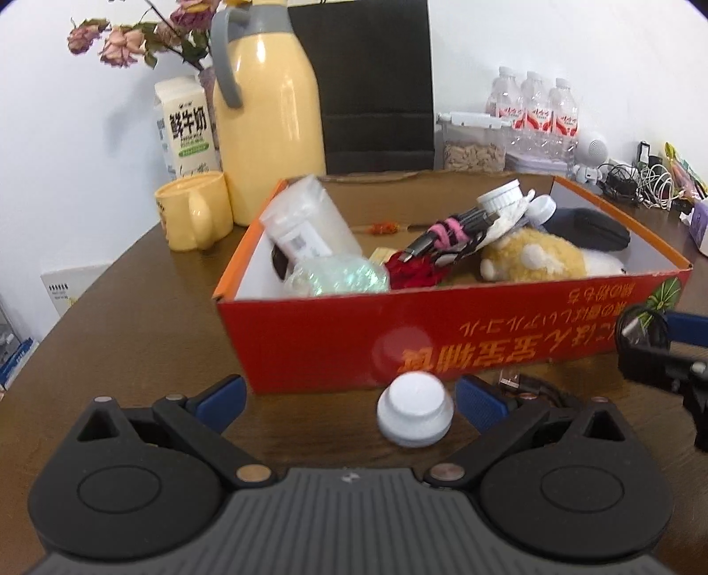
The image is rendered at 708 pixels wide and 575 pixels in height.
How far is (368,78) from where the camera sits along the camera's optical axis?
0.427 m

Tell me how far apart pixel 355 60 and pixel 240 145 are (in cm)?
23.4

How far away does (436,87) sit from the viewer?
51.6cm

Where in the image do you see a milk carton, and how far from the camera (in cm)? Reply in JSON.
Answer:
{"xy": [186, 128], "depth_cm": 41.1}

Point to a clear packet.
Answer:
[305, 230]

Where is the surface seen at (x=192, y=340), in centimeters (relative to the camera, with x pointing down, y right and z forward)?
(3.5, -12.5, 23.8)

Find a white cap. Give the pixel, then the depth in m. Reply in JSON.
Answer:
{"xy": [414, 409], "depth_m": 0.153}

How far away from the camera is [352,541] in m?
0.041

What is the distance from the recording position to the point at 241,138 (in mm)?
348

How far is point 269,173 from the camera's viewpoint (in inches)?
14.71

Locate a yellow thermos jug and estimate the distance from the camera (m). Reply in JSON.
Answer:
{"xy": [270, 111], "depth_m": 0.334}

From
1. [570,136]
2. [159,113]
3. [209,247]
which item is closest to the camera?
[209,247]

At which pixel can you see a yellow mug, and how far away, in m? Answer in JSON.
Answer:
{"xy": [195, 212], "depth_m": 0.319}

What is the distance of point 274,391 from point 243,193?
29.0 centimetres

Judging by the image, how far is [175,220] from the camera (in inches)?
13.82

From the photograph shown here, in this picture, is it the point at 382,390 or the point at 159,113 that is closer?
the point at 382,390

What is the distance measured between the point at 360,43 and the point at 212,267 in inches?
15.50

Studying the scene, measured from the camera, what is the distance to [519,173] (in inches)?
13.13

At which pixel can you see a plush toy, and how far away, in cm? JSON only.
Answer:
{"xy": [531, 261], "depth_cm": 20.0}

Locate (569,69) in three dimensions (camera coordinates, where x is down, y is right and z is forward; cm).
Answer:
(-46.8, 45.1, 44.8)

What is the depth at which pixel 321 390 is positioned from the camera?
0.185 m

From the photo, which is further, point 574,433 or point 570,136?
point 570,136

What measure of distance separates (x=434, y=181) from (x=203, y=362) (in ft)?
0.949
